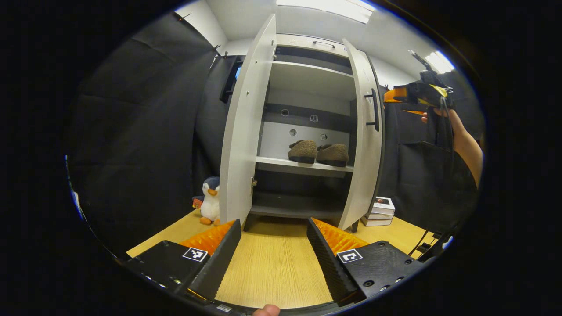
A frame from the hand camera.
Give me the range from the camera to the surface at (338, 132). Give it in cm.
Roughly 68.0 centimetres.
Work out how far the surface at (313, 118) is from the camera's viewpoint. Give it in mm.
It's 675 millimetres away.
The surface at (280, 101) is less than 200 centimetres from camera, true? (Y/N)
Y
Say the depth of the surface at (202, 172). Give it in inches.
Approximately 33.6 inches.
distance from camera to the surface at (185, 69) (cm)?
About 51.2 centimetres from the camera.
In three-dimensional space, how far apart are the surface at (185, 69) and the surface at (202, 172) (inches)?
The distance is about 30.9 inches.
